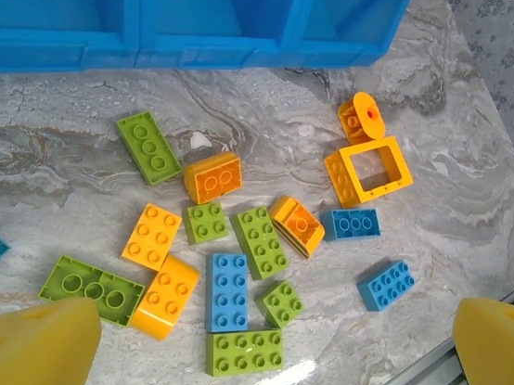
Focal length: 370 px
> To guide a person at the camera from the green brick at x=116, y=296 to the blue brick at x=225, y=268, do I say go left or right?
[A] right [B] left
[A]
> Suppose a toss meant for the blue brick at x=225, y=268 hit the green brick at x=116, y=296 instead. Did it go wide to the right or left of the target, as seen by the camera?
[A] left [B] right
[A]
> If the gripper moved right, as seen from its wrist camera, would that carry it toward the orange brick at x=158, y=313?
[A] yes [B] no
[B]
